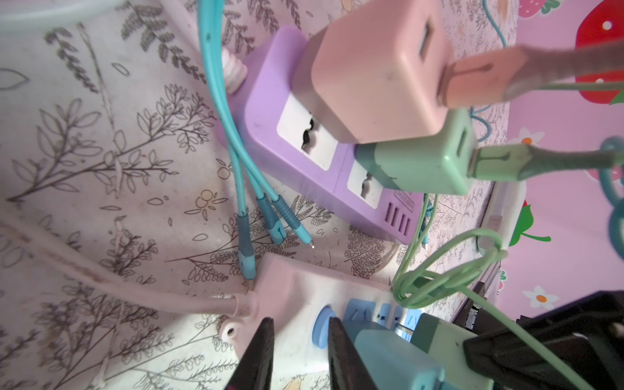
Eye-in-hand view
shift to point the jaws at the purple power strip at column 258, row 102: Left by 1 inch; up by 3 inches.
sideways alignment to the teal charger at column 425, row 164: Right by 2 inches.
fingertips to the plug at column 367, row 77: 4 inches.
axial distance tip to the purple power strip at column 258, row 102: 1 inch.
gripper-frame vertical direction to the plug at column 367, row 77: Shift up.
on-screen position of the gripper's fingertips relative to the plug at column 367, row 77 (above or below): Below.
